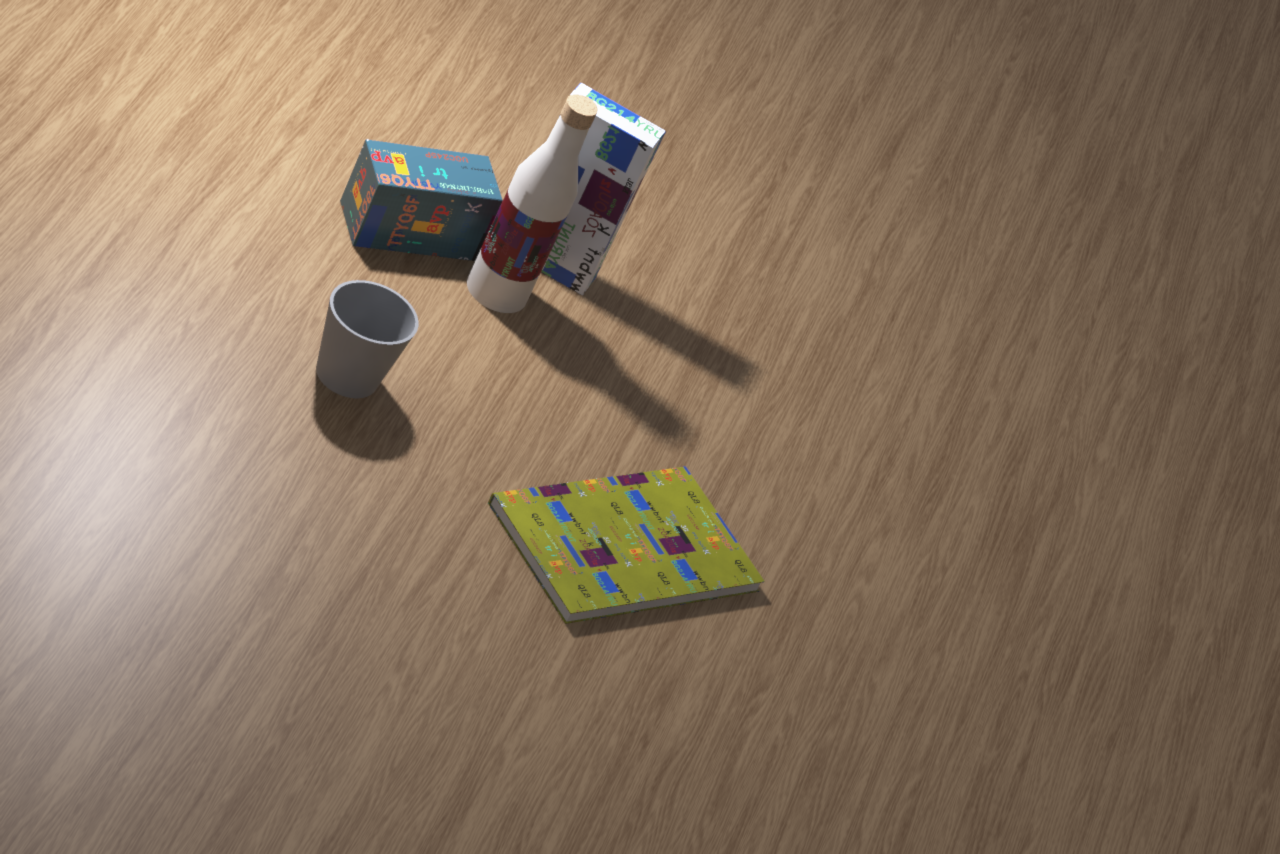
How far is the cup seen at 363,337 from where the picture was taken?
10.4 feet
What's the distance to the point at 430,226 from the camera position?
11.1 feet
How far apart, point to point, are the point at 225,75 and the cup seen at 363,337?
1.5 feet
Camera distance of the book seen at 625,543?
10.5 feet
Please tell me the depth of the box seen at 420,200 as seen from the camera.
11.0 feet
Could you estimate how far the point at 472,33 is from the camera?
12.2 feet
